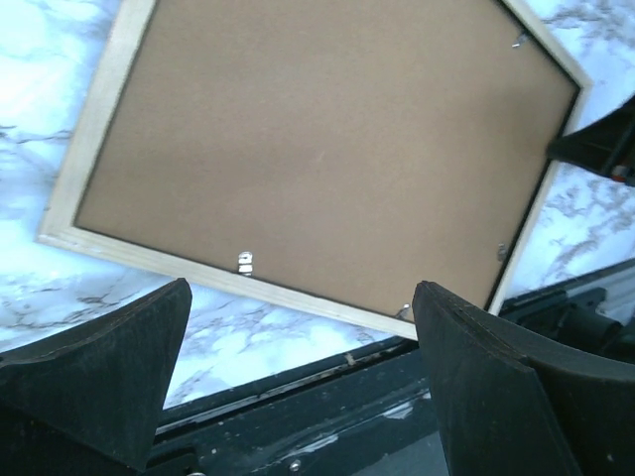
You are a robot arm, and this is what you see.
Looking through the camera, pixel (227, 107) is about 27 cm away.
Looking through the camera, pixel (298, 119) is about 30 cm away.
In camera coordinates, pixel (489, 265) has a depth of 44 cm.
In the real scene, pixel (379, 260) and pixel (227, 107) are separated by 19 cm, point to point.
